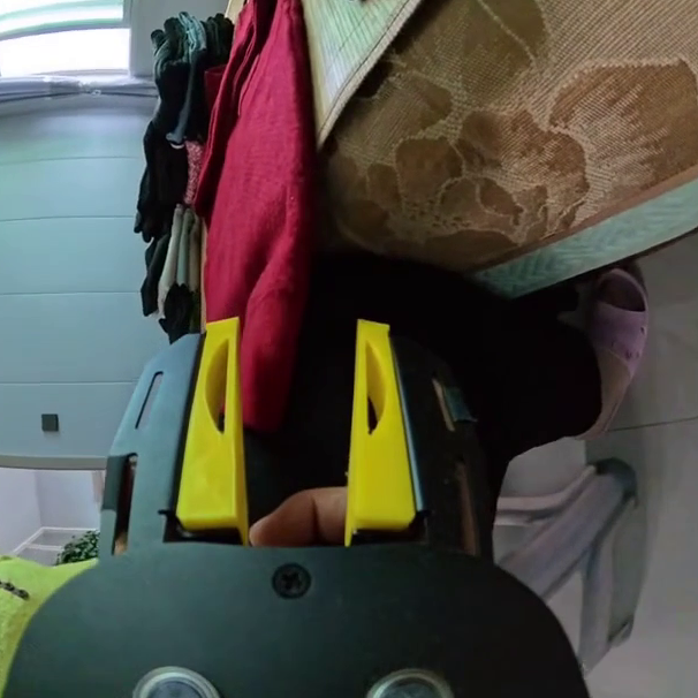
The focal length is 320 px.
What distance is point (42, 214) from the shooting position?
160.0cm

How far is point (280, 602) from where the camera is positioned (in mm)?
42

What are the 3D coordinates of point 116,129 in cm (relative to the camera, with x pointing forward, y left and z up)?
(196.0, 201.1, 198.6)

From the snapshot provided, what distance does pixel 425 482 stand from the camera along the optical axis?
70mm

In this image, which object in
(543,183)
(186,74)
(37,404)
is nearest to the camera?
(543,183)

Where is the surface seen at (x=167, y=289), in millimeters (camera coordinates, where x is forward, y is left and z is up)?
(1114, 708, 233)

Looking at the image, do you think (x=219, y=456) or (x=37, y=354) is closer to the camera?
(x=219, y=456)

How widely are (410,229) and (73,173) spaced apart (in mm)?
3047

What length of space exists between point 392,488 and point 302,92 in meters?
0.278

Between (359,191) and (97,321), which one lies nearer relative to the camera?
(359,191)

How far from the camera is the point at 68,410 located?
5.313 feet

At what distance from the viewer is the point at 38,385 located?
59.88 inches

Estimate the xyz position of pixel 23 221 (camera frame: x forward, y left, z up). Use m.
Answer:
(1.514, 2.474, 0.988)

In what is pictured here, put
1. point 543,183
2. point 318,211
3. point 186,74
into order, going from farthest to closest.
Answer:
1. point 186,74
2. point 318,211
3. point 543,183

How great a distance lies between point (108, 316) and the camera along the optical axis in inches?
72.49

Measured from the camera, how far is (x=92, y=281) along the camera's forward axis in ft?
5.905

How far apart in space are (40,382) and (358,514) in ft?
8.403

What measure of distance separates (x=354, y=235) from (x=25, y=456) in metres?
2.618

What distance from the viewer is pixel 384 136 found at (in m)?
0.174

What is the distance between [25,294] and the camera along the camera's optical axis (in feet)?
4.974

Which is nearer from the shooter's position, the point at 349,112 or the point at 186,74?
the point at 349,112

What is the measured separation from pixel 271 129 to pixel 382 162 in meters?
0.159

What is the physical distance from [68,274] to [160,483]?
262.3cm
